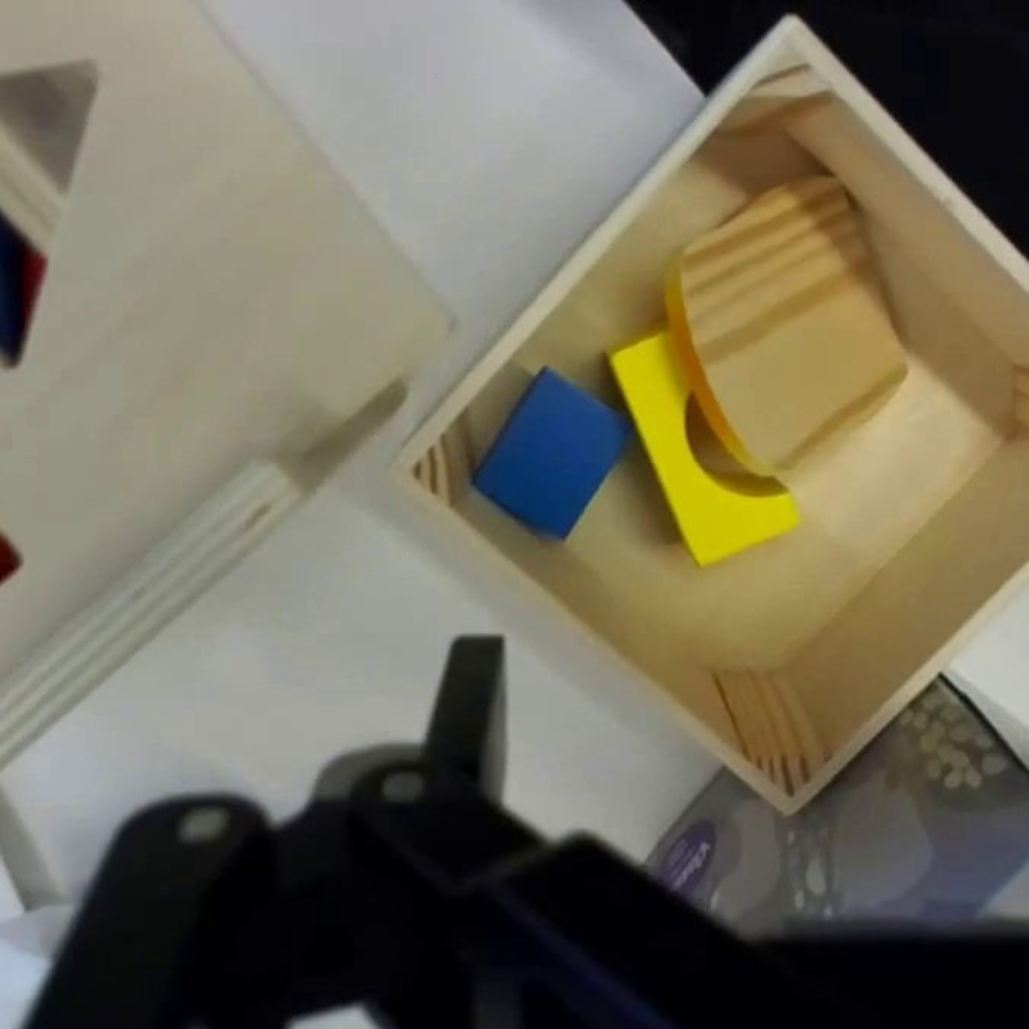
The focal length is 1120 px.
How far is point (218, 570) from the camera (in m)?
0.17
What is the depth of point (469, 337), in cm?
30.4
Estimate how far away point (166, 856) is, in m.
0.10
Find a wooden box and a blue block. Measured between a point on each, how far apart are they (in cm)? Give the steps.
Wooden box: at (777, 649), depth ≈ 32.8 cm
Blue block: at (560, 443), depth ≈ 29.1 cm
Difference in the image plane ≈ 8.4 cm
Depth difference = 32.8 - 29.1 = 3.7 cm
Straight-line distance = sqrt(difference in the image plane^2 + depth difference^2) = sqrt(8.4^2 + 3.7^2) = 9.2 cm
